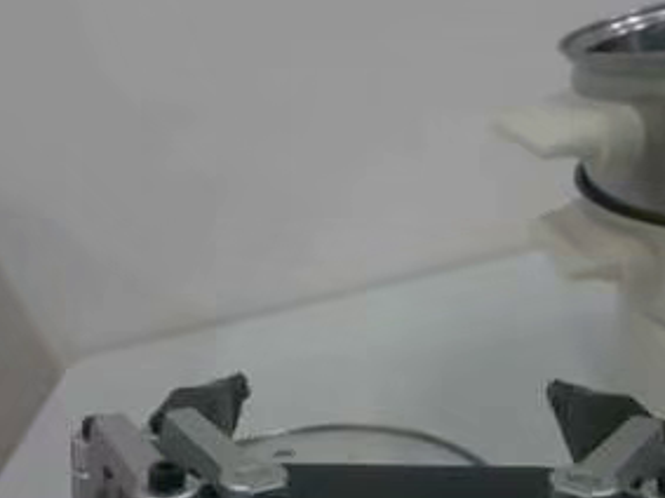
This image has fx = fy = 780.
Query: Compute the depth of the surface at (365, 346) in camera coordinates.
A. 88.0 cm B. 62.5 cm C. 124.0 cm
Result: B. 62.5 cm
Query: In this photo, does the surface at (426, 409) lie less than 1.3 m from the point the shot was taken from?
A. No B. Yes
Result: B. Yes
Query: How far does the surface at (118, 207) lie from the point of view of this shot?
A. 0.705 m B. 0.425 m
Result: A. 0.705 m
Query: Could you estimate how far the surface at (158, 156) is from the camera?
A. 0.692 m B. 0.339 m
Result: A. 0.692 m
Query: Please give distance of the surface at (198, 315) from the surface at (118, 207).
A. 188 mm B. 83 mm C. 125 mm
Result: C. 125 mm
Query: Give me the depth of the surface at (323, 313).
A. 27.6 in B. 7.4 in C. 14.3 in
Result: A. 27.6 in
